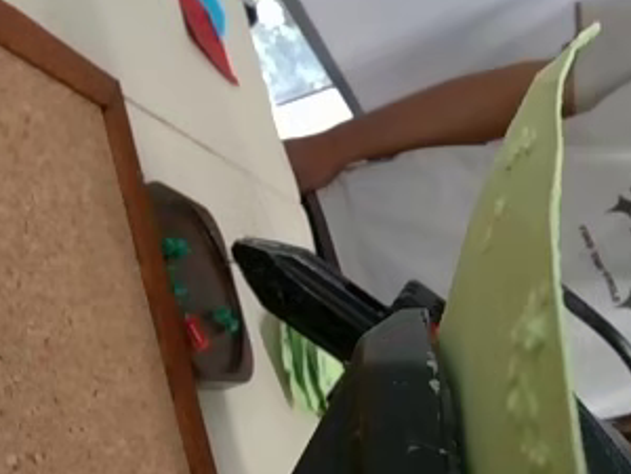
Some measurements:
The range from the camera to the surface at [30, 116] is 27.4 cm.
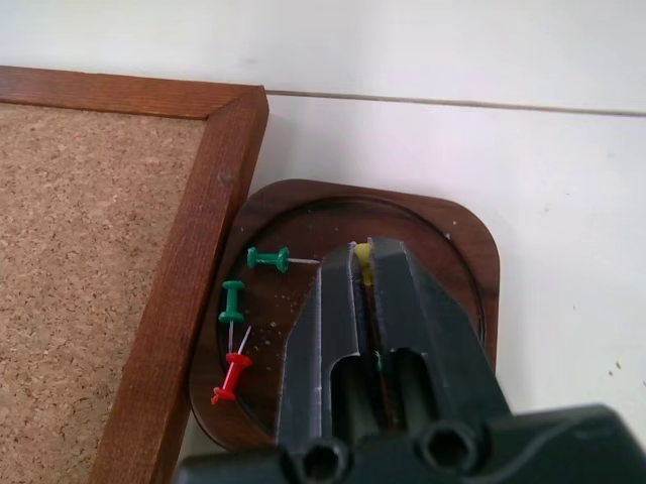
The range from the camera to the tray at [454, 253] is 13.8 cm.
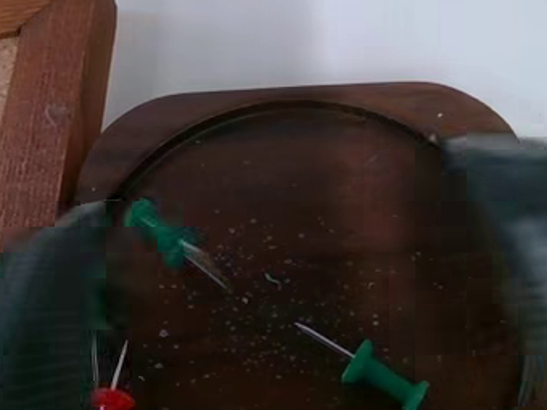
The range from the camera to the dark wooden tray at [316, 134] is 13.9 cm.
